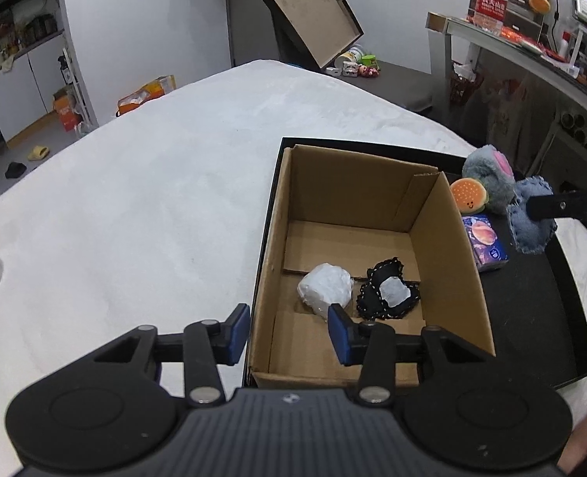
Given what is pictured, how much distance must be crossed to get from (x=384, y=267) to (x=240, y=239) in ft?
0.526

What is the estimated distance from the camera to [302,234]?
0.311 metres

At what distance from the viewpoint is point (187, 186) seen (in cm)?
38.5

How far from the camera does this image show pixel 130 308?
10.35 inches

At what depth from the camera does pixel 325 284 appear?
0.793ft

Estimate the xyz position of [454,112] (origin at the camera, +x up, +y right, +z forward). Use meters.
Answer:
(0.370, 0.472, 0.695)

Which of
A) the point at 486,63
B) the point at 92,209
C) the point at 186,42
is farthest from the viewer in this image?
the point at 186,42

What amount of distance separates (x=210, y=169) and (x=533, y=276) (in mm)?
488

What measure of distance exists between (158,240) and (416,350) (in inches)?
12.37

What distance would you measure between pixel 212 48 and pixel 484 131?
1.538m

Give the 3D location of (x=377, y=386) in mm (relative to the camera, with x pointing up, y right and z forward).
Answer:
(-36, 21, 62)

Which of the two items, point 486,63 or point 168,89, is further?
point 168,89

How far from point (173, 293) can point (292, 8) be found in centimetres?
83.7

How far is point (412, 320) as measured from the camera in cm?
25.0

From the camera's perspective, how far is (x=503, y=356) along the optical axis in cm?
22.9

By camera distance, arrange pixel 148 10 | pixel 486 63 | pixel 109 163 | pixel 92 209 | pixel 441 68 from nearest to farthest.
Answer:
pixel 92 209 → pixel 109 163 → pixel 441 68 → pixel 486 63 → pixel 148 10

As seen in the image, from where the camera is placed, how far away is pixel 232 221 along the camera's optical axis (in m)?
0.340

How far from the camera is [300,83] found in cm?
61.4

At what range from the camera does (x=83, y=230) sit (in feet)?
1.100

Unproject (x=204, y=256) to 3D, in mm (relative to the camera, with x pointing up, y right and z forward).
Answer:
(-20, -98, 307)

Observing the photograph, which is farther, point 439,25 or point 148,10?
point 148,10

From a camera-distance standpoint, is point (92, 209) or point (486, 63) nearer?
point (92, 209)

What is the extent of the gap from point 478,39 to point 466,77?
41.3cm
